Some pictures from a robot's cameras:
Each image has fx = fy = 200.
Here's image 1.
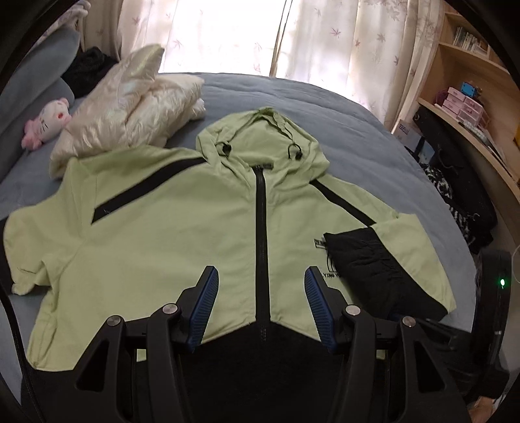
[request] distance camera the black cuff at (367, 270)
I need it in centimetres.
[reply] about 22.9 centimeters
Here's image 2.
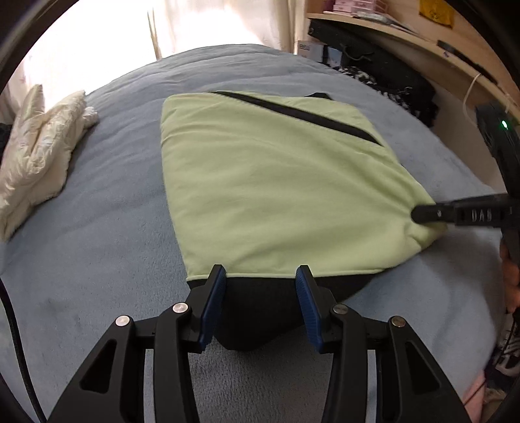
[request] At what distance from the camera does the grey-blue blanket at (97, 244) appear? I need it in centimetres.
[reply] about 17.3 centimeters
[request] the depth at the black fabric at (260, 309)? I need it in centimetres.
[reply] about 11.3 centimeters
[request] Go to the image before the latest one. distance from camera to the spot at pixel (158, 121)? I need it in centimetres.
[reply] about 27.7 centimeters
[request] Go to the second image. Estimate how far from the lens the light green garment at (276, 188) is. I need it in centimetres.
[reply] about 15.3 centimeters
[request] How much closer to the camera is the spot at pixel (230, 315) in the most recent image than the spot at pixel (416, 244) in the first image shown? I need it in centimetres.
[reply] 16.7 centimeters
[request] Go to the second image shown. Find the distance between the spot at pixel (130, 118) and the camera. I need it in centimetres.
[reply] about 33.7 centimeters
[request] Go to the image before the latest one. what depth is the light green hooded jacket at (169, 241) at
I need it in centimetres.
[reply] about 22.6 centimeters
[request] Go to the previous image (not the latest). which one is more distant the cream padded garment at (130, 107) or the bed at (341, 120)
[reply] the bed
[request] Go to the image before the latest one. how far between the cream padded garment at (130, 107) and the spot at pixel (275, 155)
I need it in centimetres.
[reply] about 28.2 centimeters
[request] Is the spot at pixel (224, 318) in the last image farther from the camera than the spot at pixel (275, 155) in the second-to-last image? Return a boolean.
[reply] false
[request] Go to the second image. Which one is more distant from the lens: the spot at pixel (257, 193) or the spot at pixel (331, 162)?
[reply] the spot at pixel (331, 162)
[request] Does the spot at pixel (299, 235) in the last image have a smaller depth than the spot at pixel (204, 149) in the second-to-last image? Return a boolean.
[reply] true
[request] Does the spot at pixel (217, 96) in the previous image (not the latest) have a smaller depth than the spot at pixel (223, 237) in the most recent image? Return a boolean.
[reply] false
